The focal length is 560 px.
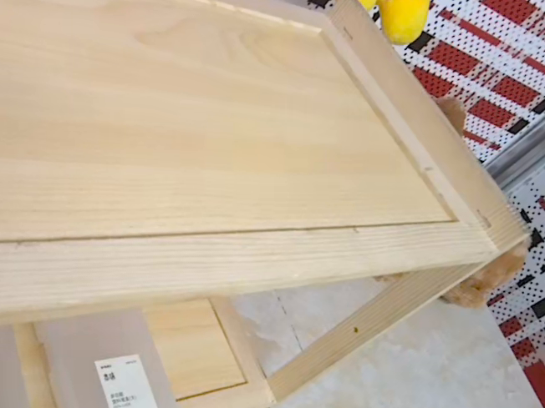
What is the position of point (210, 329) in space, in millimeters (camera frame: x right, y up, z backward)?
(-51, -94, -447)

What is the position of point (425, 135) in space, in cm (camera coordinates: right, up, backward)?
(8.2, 3.5, -36.2)

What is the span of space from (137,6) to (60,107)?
9.2 cm

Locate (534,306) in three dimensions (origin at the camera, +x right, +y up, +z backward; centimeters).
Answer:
(33.5, -13.5, -85.5)

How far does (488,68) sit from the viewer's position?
76.1 centimetres

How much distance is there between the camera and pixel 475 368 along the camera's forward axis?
2.293ft

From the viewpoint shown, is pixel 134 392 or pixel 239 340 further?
pixel 239 340

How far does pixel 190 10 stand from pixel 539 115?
2.219ft

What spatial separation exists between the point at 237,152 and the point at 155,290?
0.304 feet

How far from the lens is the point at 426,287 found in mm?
361

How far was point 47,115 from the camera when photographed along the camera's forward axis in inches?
7.30

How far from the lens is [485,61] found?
74.8cm

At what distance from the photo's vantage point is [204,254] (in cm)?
19.0

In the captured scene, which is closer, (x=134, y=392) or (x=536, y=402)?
(x=134, y=392)

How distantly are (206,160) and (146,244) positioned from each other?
0.06 meters

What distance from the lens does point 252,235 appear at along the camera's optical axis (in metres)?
0.21

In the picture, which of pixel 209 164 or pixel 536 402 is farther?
pixel 536 402

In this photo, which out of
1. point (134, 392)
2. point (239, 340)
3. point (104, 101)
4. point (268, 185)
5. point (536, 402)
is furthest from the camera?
point (536, 402)

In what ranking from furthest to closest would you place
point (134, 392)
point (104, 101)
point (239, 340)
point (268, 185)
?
point (239, 340) > point (134, 392) > point (268, 185) > point (104, 101)

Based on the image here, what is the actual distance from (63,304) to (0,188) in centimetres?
4.0

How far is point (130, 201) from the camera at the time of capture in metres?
0.19

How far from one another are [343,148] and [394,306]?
11.8 cm

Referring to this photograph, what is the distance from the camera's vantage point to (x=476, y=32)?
0.71 meters
